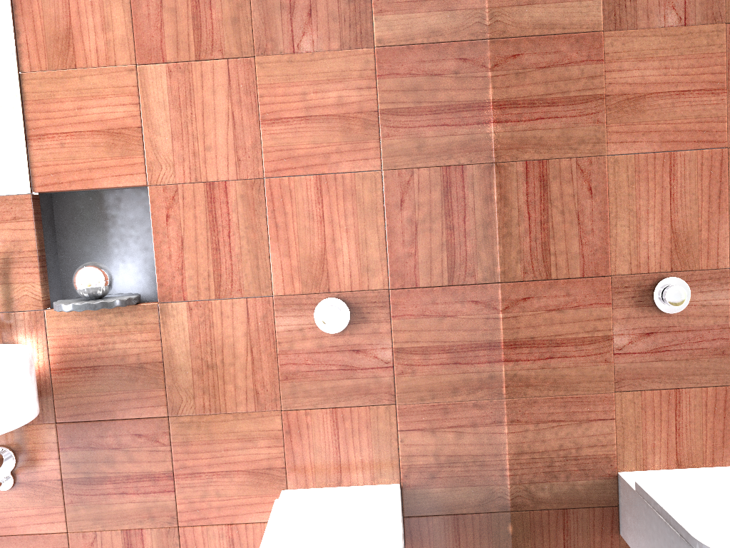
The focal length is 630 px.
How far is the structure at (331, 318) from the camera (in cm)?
169.7
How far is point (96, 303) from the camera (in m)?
1.720
